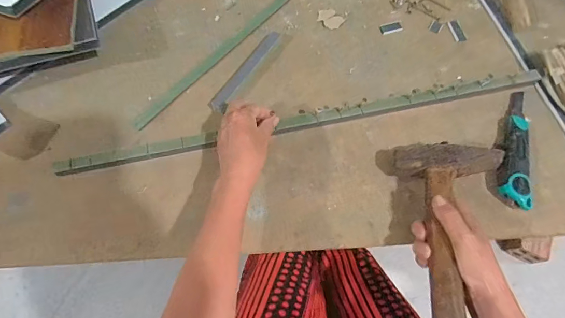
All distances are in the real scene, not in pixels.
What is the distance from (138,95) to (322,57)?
0.29m

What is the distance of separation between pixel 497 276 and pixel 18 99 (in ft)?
2.16

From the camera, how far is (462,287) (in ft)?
1.17

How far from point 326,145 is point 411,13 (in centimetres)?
30.0

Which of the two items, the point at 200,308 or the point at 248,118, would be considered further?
the point at 248,118

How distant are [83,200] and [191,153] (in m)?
0.15

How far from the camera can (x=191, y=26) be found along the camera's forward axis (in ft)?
1.91

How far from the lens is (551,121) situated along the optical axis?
19.95 inches

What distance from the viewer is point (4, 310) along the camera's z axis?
2.976ft

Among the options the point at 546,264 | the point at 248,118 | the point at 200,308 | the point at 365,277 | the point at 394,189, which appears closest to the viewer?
the point at 200,308

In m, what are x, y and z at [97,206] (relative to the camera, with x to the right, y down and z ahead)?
(-0.236, 0.061, 0.442)

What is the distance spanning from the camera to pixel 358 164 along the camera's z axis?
47.2cm

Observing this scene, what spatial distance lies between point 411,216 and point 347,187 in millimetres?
87

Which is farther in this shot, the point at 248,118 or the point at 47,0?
the point at 47,0

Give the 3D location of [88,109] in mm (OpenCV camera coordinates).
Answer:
(-281, -72, 500)

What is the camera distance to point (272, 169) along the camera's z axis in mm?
468

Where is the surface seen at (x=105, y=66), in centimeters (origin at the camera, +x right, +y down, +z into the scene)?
(-27.9, -14.6, 54.1)

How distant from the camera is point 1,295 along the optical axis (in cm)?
91.6

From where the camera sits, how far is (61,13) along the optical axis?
480 millimetres

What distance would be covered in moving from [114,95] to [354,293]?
461 millimetres

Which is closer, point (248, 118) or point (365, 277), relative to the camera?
point (248, 118)

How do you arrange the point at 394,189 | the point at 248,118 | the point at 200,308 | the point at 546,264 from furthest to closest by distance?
the point at 546,264 → the point at 394,189 → the point at 248,118 → the point at 200,308

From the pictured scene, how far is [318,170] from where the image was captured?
472 mm
